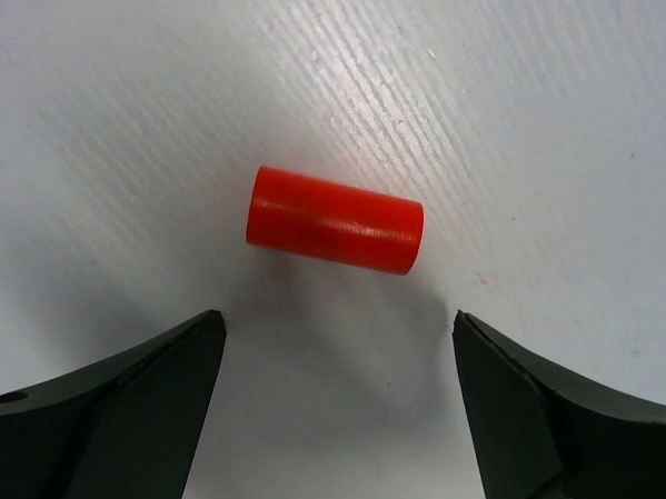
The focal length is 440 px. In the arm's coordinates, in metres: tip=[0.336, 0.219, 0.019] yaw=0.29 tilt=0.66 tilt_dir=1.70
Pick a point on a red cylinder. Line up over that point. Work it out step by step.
Red cylinder: pixel (305, 216)
Where the gripper would land: (336, 317)
Gap right in the image ~ -0.011 m
Gap up in the image ~ 0.038 m
Image right, in the arm's axes = (cos(yaw), sin(yaw)) = (cos(0.29), sin(0.29)) = (0.958, 0.286)
Image up, in the arm's axes = (-sin(yaw), cos(yaw)) = (-0.286, 0.958)
Move = gap right * image right + gap up * image up = -0.011 * (0.958, 0.286) + 0.038 * (-0.286, 0.958) = (-0.021, 0.033) m
New position = tip + move = (0.336, 0.219) + (-0.021, 0.033) = (0.315, 0.252) m
Distance to move = sqrt((-0.021)**2 + 0.033**2) = 0.039 m
Lined up before the move (within 0.02 m)? 0.039 >= 0.02, so no
